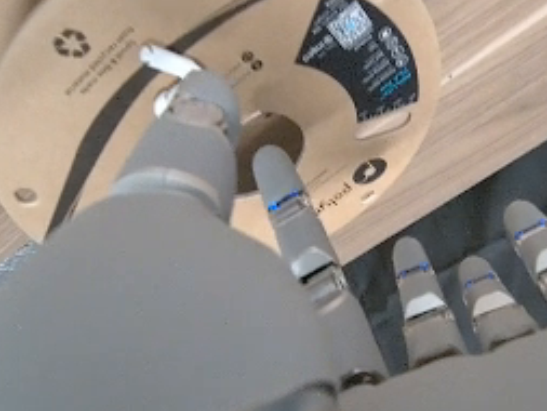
What's the distance to the AirPod at (171, 63) from the camera position? (Unit: inches) Use a full sentence. Answer: From the viewpoint of this photo, the AirPod at (171, 63) is 7.0 in away.
Depth-wise, which is further back, pixel (539, 154) or pixel (271, 29)? Use a full sentence. Answer: Depth comparison of pixel (539, 154) and pixel (271, 29): the farther is pixel (539, 154).
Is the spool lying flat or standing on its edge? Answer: Lying flat
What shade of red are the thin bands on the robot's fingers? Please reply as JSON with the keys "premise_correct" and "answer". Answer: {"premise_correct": false, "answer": "The thin bands on the fingers are blue, not red."}
Which one is more in the foreground, pixel (35, 197) or pixel (496, 57)? Use a full sentence. Answer: Looking at pixel (35, 197) and pixel (496, 57), the camera sits closer to pixel (35, 197).
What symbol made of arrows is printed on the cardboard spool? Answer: A recycling symbol
